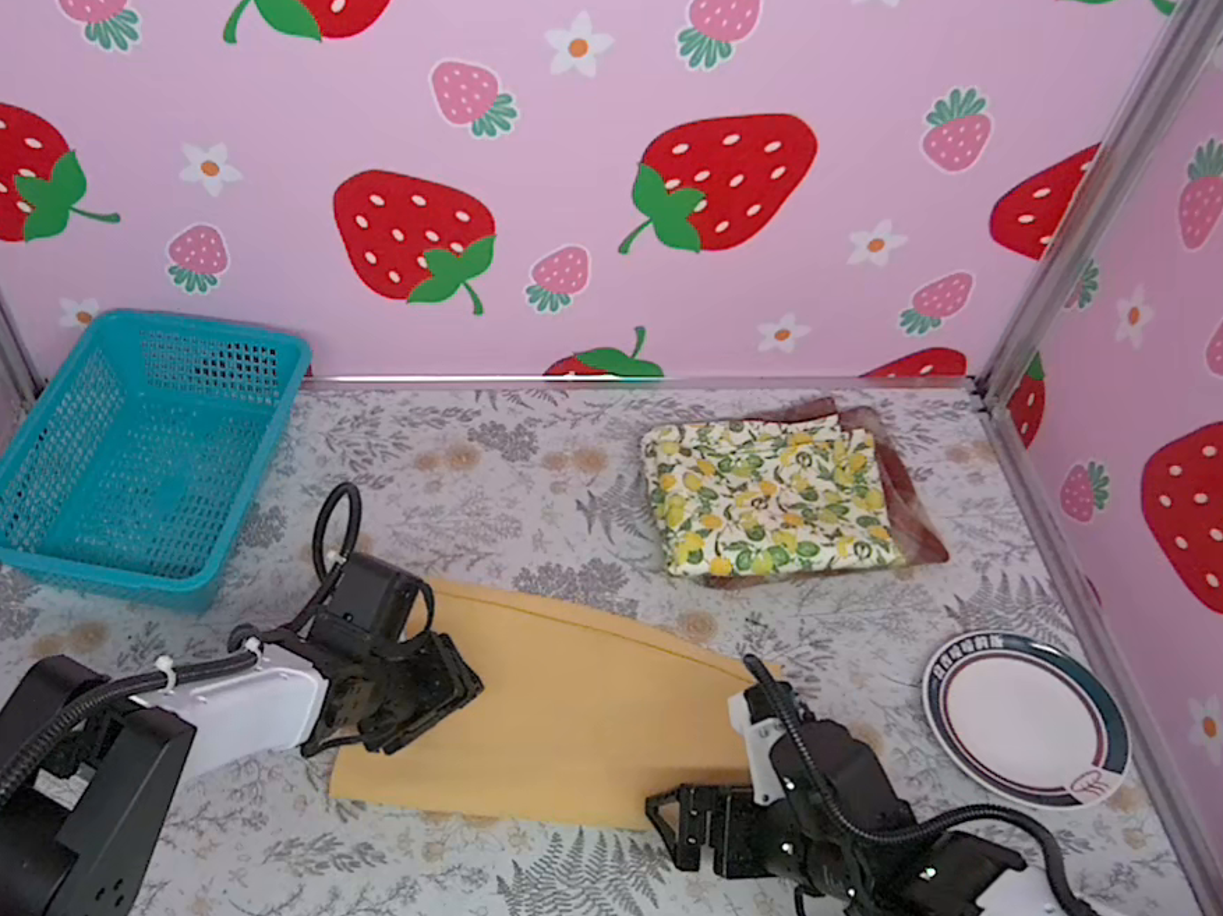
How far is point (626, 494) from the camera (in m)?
1.142
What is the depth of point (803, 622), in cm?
103.4
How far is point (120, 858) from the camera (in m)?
0.487
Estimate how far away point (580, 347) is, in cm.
122.3
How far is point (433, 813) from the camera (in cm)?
90.1
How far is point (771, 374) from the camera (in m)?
1.286
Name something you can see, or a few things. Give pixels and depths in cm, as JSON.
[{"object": "red plaid skirt", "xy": [916, 538], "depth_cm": 107.6}, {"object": "teal plastic basket", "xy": [137, 473], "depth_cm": 115.8}]
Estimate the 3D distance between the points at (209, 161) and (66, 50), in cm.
16.5
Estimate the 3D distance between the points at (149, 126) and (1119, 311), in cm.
101.0
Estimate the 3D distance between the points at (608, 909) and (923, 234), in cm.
78.6
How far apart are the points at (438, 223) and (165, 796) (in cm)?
75.4
